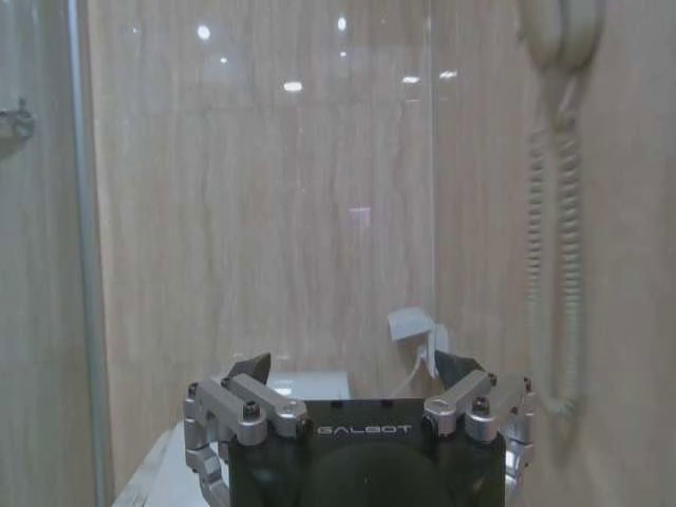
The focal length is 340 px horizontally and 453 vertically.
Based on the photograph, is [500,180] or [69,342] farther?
[69,342]

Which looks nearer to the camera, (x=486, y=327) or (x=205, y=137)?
(x=486, y=327)

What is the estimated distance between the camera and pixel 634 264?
0.32m

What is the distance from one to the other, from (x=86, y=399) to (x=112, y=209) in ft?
1.45

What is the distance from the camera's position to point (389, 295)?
3.500 ft

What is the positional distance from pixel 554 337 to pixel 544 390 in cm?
5.0

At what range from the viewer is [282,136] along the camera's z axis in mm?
1037

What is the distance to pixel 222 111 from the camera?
103.3 centimetres

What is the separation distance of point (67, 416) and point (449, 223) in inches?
46.51

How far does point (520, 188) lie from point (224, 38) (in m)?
0.90

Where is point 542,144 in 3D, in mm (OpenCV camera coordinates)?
(247, -107, 420)

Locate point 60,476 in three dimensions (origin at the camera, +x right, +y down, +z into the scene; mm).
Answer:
(-828, 479, 1007)

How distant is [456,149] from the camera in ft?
2.68

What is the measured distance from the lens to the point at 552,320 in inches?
16.00

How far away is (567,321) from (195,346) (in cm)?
99.4

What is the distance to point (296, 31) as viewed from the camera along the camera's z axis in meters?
1.02

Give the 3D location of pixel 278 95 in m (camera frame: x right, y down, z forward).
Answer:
(-0.189, -0.371, 1.029)

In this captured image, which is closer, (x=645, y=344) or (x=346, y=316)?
(x=645, y=344)

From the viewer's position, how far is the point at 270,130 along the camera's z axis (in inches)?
40.79

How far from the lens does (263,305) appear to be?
1065 mm

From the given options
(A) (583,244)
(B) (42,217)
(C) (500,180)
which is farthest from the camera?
(B) (42,217)

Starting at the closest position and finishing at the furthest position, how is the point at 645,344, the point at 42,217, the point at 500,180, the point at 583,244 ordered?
the point at 645,344, the point at 583,244, the point at 500,180, the point at 42,217

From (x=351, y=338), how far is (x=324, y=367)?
0.11 metres
